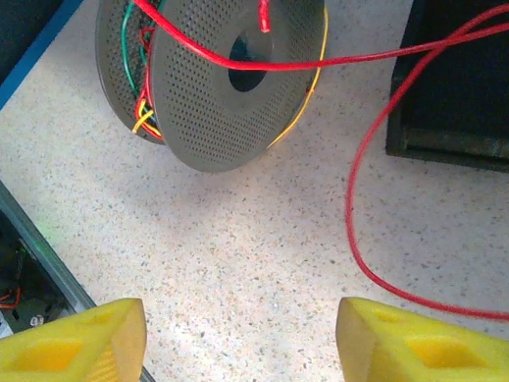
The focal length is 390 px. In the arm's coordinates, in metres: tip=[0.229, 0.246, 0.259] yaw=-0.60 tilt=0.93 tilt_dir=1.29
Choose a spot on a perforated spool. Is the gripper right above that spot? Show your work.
Perforated spool: pixel (215, 126)
Going straight down, the gripper lands at: (362, 331)
Gap right in the image ≈ -0.081 m
Gap up in the image ≈ 0.150 m
Image right, in the arm's axes = (cos(yaw), sin(yaw)) = (cos(-0.60), sin(-0.60)) = (0.825, -0.565)
Image up, in the arm's axes = (-sin(yaw), cos(yaw)) = (0.565, 0.825)
Move = gap right × image right + gap up × image up = -0.081 × (0.825, -0.565) + 0.150 × (0.565, 0.825) = (0.018, 0.170) m
Goal = tip + move = (0.229, 0.246) + (0.018, 0.170) = (0.247, 0.416) m
Distance to move = √(0.018² + 0.170²) = 0.171 m
Lined up (within 0.02 m)? 0.171 ≥ 0.02, so no
